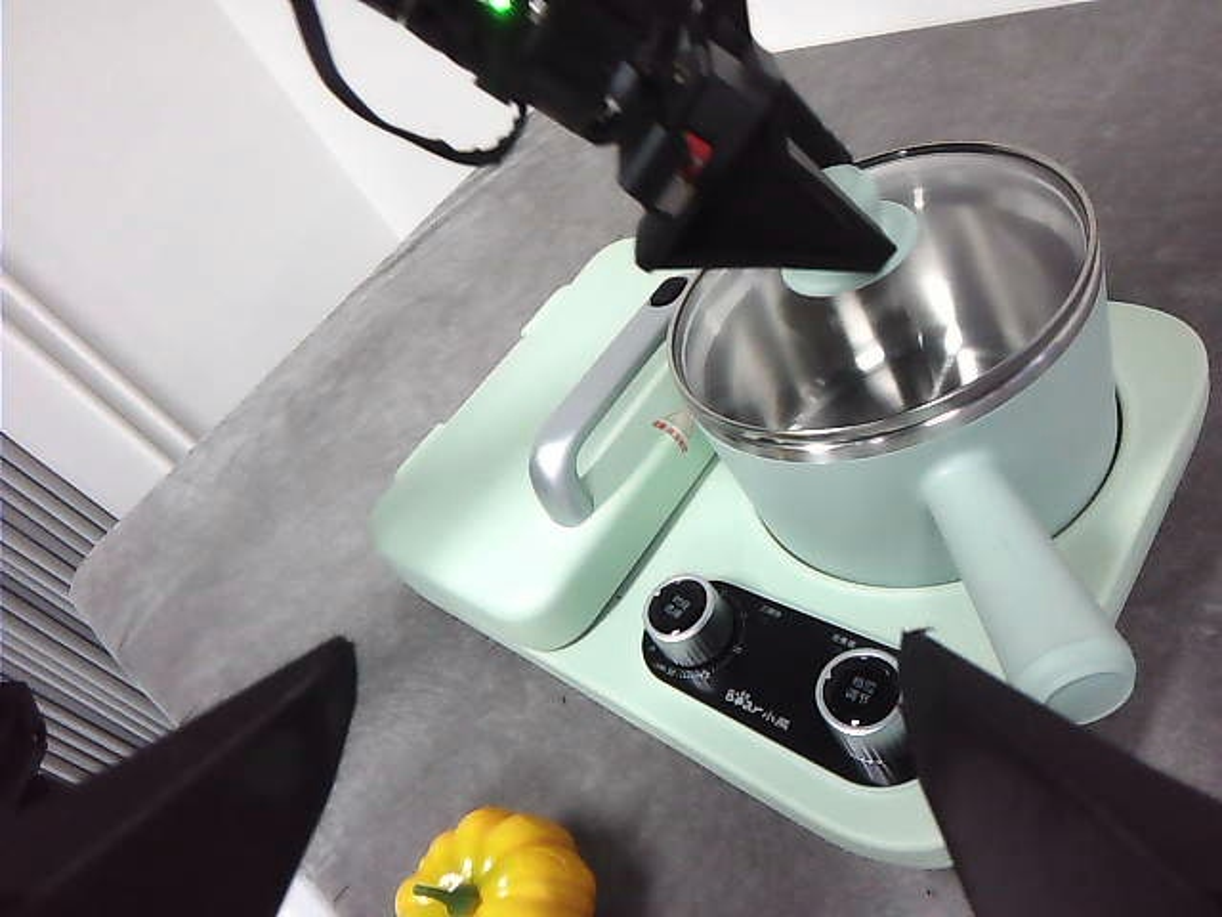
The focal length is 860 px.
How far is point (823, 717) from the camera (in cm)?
29.7
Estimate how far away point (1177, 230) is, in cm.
45.5
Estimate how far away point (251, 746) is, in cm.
9.4
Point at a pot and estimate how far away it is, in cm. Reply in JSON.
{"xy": [913, 421], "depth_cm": 26.7}
